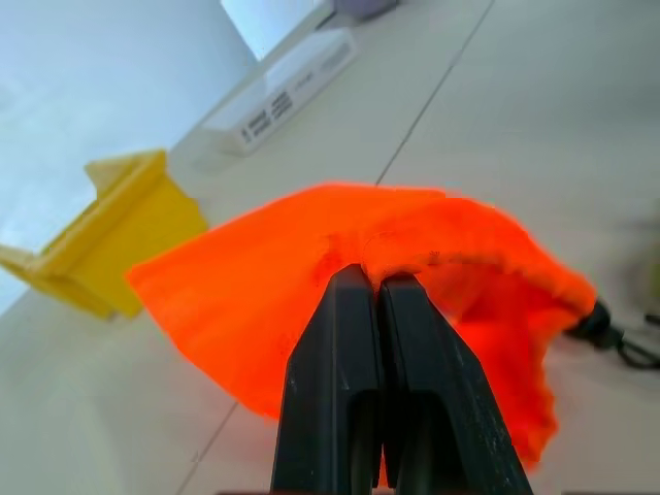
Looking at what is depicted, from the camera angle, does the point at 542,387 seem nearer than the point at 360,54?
Yes

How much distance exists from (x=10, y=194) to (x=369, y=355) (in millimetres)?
774

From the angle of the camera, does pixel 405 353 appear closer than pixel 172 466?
Yes

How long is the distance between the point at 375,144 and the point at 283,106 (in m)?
0.161

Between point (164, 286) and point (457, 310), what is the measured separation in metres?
0.142

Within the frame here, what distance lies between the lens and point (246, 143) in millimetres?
426

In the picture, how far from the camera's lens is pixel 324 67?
1.504 ft

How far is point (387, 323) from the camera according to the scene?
0.071m

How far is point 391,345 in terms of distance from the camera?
0.219ft

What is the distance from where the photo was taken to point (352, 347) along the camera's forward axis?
0.066 metres

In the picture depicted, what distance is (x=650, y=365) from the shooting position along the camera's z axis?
13.1 cm

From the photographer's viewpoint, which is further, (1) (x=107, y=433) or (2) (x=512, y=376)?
(1) (x=107, y=433)

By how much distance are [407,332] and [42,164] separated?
0.782 meters

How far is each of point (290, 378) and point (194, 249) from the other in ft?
0.500

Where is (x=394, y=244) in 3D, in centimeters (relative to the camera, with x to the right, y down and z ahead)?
(1.5, -0.1, 9.2)

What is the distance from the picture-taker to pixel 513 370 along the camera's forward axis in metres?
0.122

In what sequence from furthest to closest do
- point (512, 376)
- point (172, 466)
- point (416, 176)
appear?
point (416, 176)
point (172, 466)
point (512, 376)

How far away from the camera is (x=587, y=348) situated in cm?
14.5

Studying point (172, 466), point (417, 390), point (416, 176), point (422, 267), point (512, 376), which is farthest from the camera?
point (416, 176)

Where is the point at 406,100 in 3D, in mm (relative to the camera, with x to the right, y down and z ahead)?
(66, -128, 348)

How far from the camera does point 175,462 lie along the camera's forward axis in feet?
0.665

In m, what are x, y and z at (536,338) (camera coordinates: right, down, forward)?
(0.064, 0.028, 0.124)
